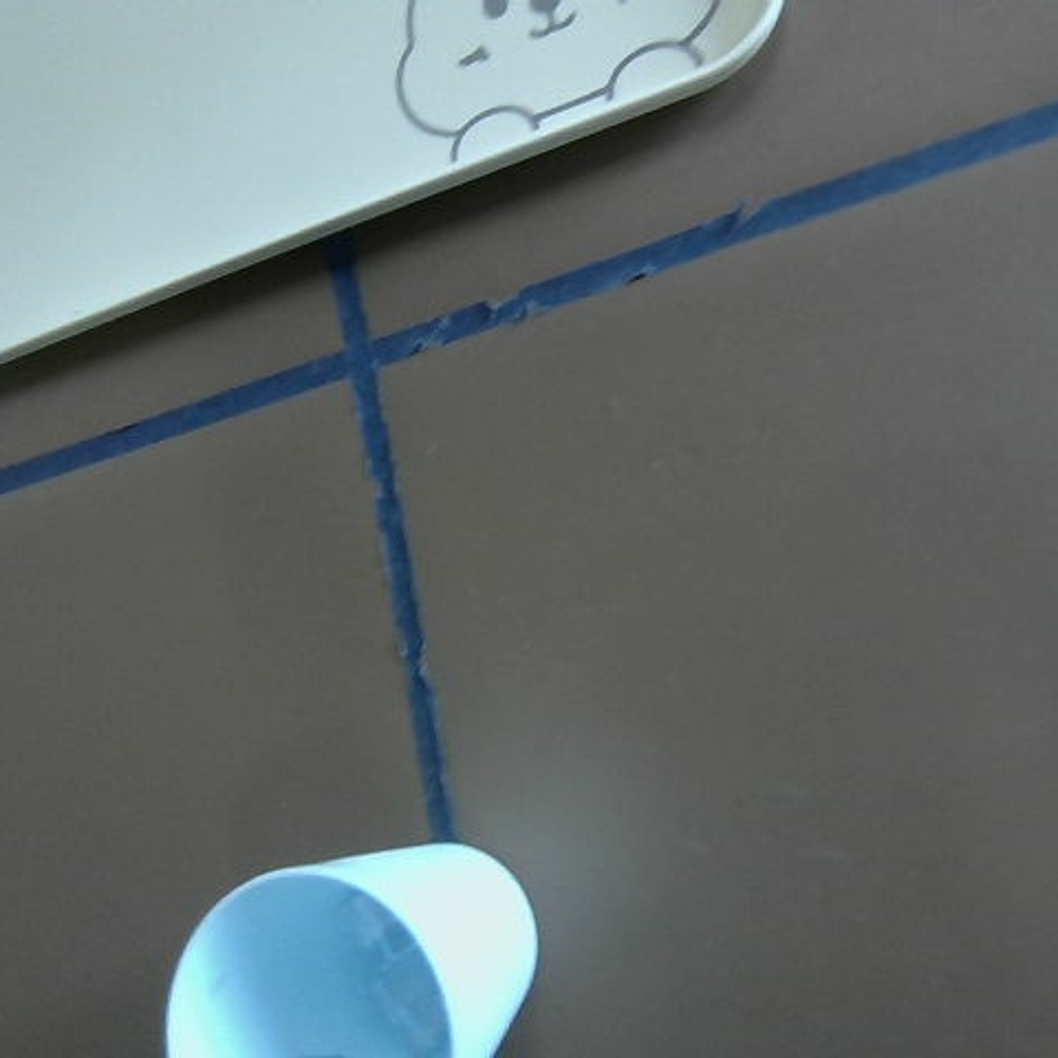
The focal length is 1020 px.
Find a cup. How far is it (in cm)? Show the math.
Pixel: (351, 935)
Endpoints: (186, 949), (536, 949)
Apparent span = 536 - 186 = 350 px
Actual span: about 9.6 cm
Depth = focal length * actual span / apparent span = 1020 * 9.6 / 350 = 28.0 cm
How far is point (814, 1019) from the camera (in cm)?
28.2
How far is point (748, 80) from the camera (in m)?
0.313
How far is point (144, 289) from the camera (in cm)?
35.3
